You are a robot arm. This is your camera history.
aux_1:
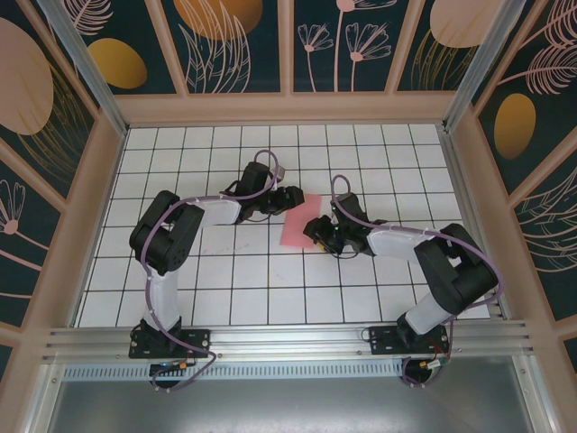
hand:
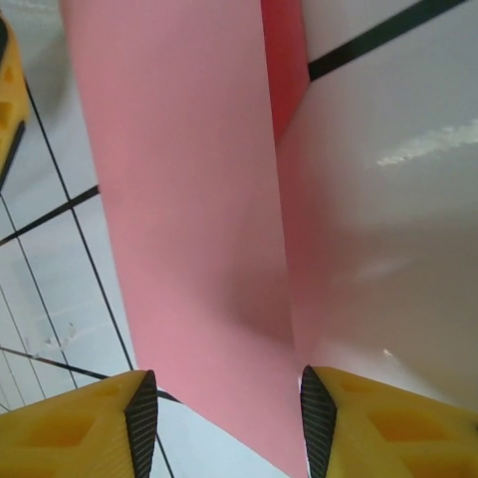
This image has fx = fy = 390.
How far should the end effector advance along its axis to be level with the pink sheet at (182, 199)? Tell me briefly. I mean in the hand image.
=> 2.1 in in the pointing direction.
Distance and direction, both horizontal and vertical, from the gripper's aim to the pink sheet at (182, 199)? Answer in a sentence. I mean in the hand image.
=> Go 0.6 in left and 1.1 in up.
